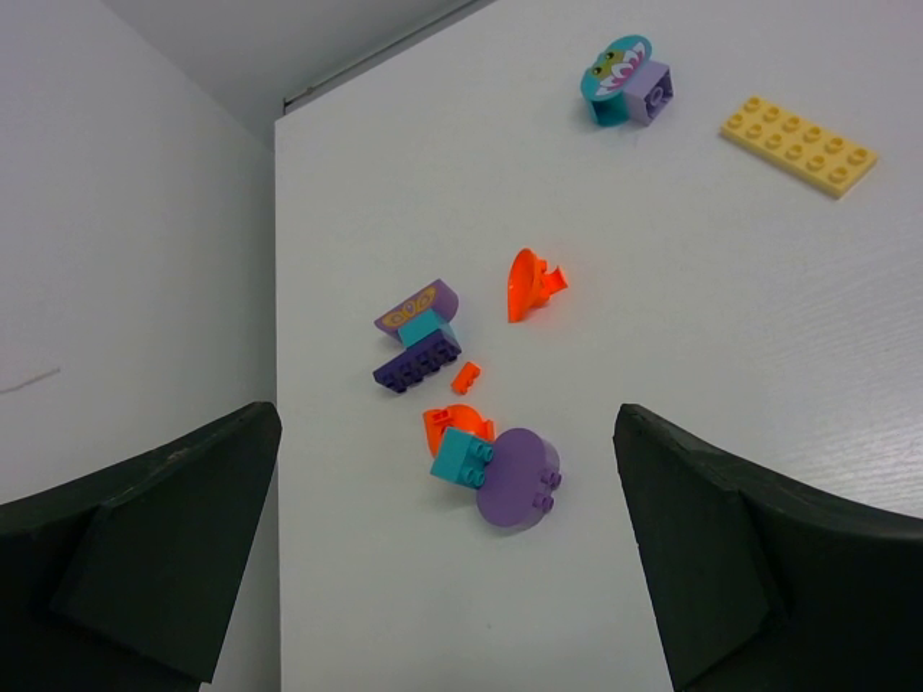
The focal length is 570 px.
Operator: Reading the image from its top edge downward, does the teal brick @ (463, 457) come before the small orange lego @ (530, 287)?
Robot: no
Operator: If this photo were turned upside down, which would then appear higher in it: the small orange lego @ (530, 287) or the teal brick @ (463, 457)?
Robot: the teal brick
